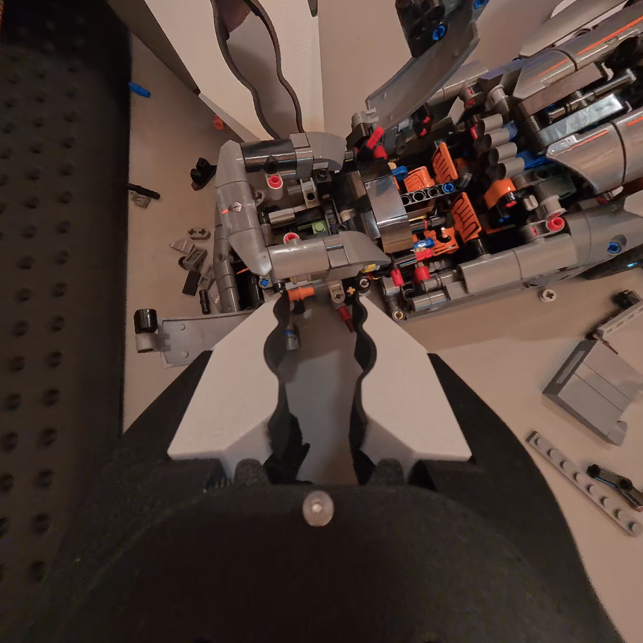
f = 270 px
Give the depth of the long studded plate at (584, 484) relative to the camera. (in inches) 5.6 in
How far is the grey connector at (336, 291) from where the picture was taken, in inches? 5.8 in
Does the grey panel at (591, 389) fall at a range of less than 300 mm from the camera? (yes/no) Yes
